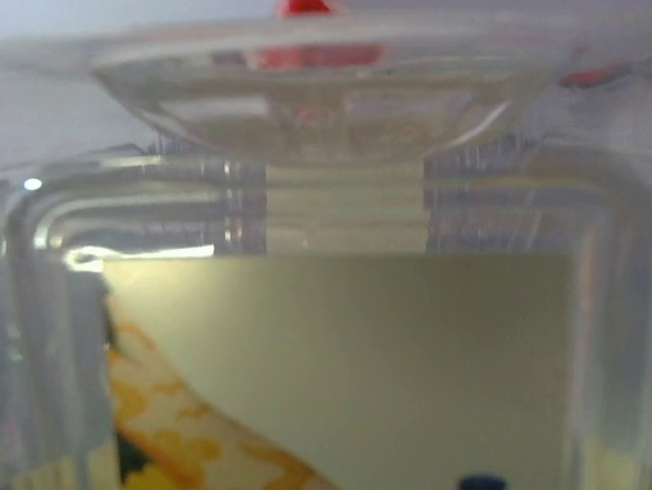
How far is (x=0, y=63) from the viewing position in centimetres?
25.9

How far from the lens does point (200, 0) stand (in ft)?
0.83

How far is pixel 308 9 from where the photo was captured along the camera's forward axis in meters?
0.26

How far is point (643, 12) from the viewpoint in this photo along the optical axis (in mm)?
279

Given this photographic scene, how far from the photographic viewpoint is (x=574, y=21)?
0.28 m

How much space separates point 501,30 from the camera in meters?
0.28

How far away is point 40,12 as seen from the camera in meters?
0.25

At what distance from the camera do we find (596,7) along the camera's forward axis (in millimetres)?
274
